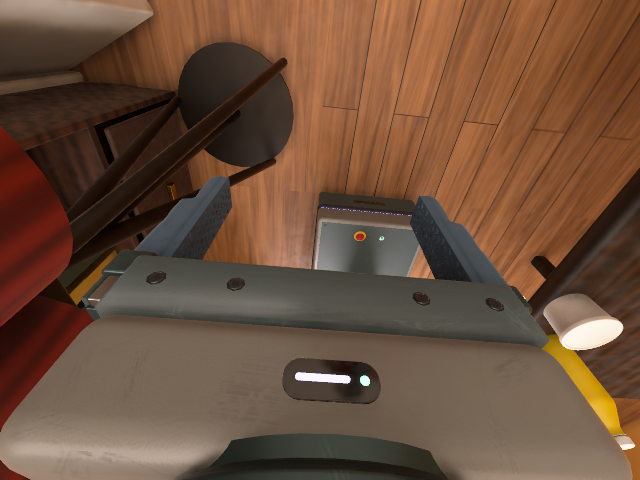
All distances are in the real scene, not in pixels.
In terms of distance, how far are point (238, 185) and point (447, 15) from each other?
996mm

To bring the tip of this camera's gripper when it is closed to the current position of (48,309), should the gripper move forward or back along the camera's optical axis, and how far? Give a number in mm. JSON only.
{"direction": "forward", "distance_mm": 121}

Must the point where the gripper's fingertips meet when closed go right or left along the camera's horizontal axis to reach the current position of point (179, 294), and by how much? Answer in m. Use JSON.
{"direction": "left", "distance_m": 0.037}

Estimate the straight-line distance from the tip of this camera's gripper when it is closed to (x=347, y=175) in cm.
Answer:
107.9

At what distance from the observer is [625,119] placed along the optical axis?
1040mm

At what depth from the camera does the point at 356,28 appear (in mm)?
893

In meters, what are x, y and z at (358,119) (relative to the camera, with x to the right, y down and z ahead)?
(0.153, -0.477, 1.061)

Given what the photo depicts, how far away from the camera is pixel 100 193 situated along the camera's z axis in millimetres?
451

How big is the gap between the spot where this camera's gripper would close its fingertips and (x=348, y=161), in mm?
1057

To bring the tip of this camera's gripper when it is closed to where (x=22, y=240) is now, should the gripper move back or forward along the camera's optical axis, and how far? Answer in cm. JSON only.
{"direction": "forward", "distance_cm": 3.1}

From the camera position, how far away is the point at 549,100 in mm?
1007

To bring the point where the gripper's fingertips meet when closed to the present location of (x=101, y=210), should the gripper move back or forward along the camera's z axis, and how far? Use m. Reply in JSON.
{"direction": "forward", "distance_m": 0.215}

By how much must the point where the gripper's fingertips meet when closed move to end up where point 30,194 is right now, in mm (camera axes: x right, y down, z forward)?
(-214, -10, 34)

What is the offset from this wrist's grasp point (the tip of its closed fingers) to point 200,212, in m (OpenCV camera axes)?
(-0.056, 0.011, -0.041)

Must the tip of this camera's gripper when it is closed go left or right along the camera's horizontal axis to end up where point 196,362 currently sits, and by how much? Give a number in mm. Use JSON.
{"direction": "left", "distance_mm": 27}

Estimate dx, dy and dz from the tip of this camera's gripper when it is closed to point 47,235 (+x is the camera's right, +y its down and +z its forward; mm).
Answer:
(-218, 20, 50)

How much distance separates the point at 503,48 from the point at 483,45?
0.234 ft

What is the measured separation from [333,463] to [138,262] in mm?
69

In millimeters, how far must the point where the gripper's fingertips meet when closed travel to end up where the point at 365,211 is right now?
974

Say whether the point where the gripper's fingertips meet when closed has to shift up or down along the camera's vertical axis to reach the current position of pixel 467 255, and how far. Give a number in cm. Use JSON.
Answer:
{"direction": "down", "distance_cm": 3.0}
